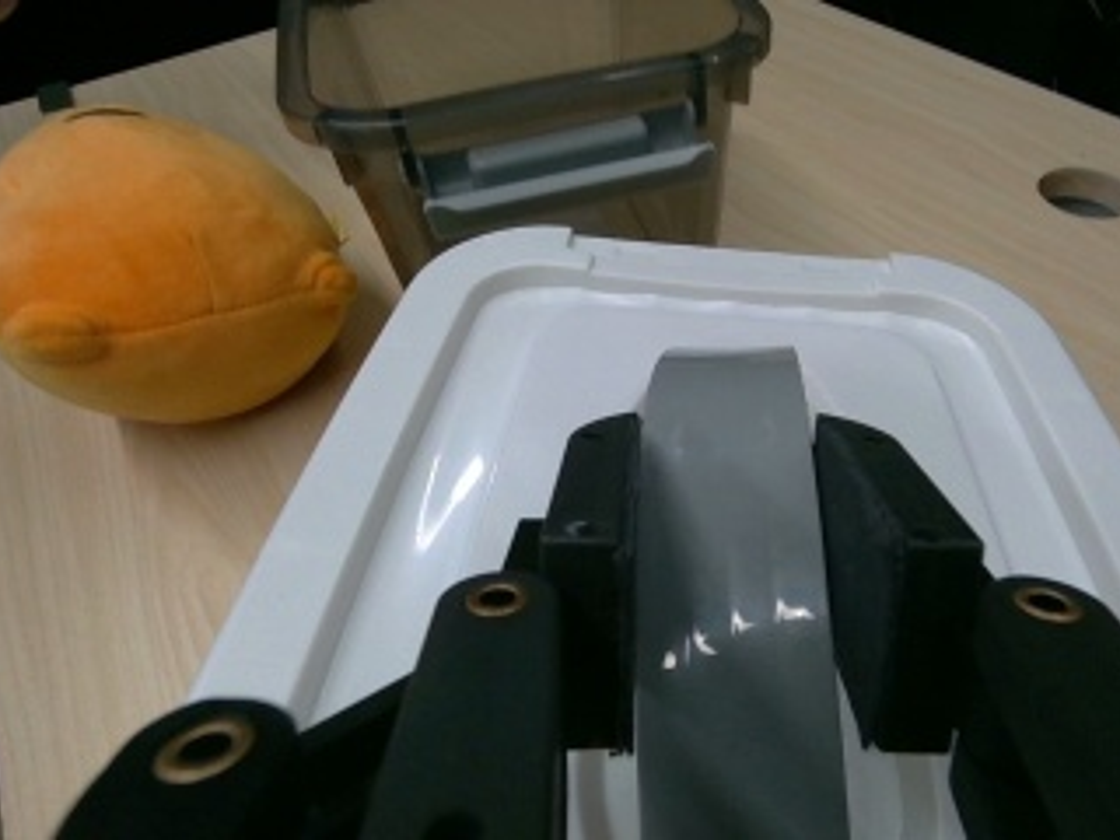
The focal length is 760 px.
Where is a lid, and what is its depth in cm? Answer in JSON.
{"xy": [488, 400], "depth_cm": 16.7}
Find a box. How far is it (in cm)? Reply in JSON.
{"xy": [523, 106], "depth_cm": 23.1}
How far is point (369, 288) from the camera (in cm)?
38.0
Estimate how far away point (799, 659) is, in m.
0.08
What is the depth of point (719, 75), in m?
0.24
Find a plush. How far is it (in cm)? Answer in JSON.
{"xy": [155, 264], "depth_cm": 25.5}
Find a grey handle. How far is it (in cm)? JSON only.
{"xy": [722, 526], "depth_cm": 9.1}
